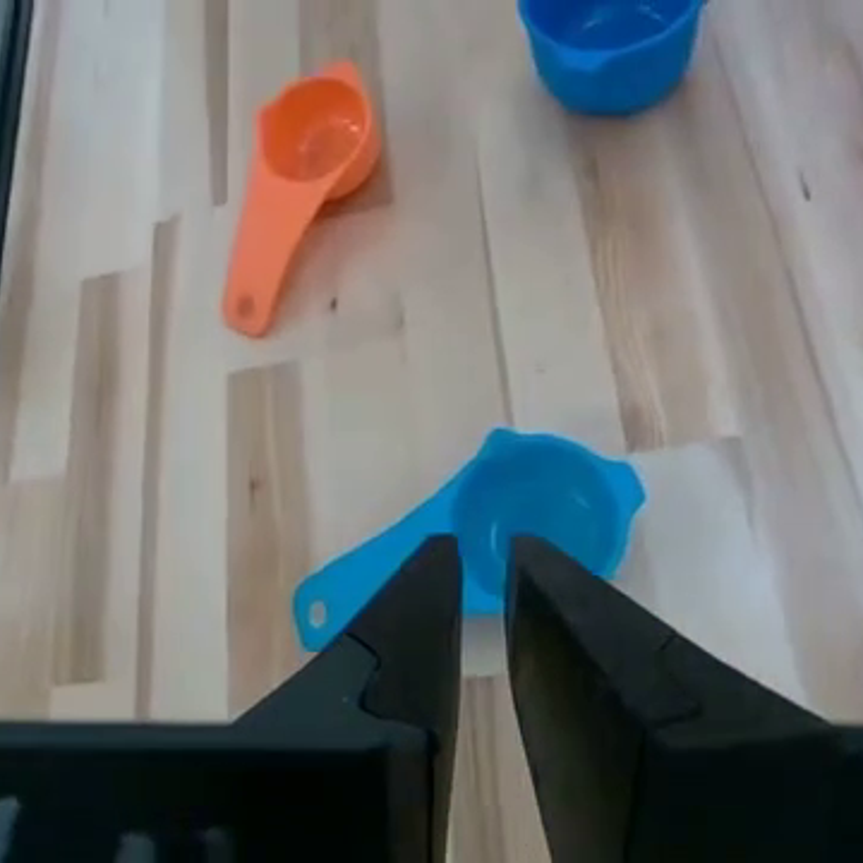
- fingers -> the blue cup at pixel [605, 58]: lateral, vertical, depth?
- 7.2 cm right, 9.2 cm up and 27.3 cm forward from the fingertips.
